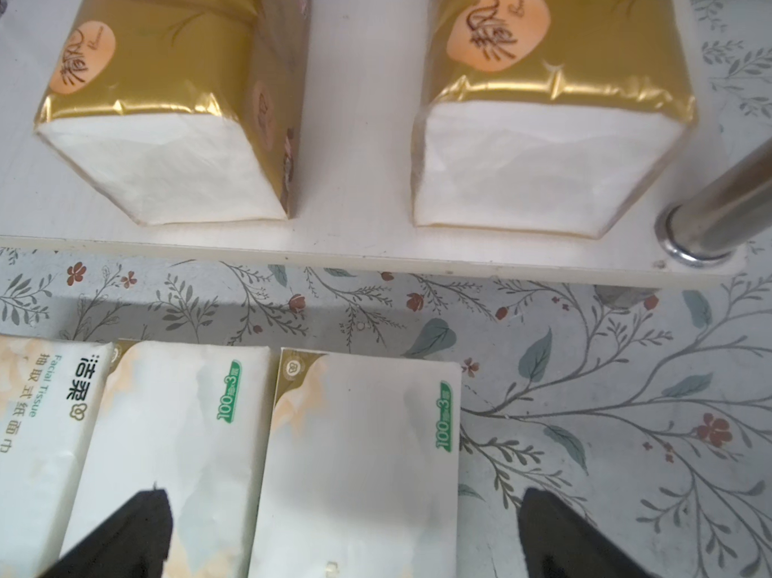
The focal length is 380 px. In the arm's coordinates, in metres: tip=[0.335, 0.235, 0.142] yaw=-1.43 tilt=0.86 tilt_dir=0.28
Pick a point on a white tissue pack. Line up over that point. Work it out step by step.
White tissue pack: pixel (350, 577)
Spot straight below the gripper: (373, 496)
Offset right in the picture ≈ -0.009 m
Offset up in the picture ≈ -0.028 m
Picture right, in the arm's axes = (cos(yaw), sin(yaw)) = (cos(-1.43), sin(-1.43)) = (0.140, -0.990)
Picture up, in the arm's axes = (-sin(yaw), cos(yaw)) = (0.990, 0.140)
Move = offset right × picture right + offset up × picture up = -0.009 × (0.140, -0.990) + (-0.028) × (0.990, 0.140) = (-0.029, 0.005) m
Goal = tip + move = (0.335, 0.235) + (-0.029, 0.005) = (0.306, 0.240) m
Distance to move = √((-0.029)² + 0.005²) = 0.029 m
Lined up to begin with (within 0.02 m)? 0.029 ≥ 0.02, so no
